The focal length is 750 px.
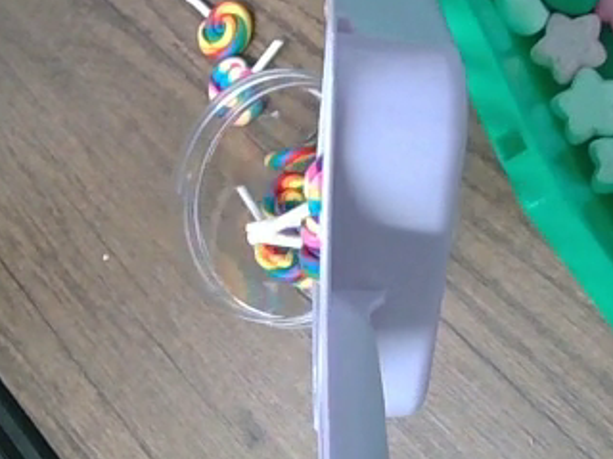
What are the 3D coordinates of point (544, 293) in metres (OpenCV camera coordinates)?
(0.083, 0.022, 0.254)

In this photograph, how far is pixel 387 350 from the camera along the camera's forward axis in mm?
138

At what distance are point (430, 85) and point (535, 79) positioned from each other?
0.464 feet

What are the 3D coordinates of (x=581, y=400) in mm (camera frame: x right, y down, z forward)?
(93, 58, 245)

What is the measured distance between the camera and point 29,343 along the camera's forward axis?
37.4 centimetres

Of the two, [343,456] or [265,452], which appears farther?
[265,452]

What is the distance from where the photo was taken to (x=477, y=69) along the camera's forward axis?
7.52 inches

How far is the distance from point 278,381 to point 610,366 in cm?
13.0

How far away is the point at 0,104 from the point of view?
39.7cm

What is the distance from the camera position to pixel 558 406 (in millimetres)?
249

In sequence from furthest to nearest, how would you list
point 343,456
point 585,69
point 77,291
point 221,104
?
point 77,291 → point 221,104 → point 585,69 → point 343,456

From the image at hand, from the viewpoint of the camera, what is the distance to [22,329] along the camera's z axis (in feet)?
1.240

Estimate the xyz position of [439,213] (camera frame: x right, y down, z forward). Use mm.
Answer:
(23, -3, 126)

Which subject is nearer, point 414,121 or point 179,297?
point 414,121

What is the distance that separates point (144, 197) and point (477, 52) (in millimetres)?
196

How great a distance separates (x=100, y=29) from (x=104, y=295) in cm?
12.7

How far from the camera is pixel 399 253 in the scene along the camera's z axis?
0.128 metres

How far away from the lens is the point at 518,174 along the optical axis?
185 mm

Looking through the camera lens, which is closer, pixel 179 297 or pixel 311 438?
pixel 311 438

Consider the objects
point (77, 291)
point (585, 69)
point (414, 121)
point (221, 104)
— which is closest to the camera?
point (414, 121)

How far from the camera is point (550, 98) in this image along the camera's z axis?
9.73 inches

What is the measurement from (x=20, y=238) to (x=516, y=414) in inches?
10.18

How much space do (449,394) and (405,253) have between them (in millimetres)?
155
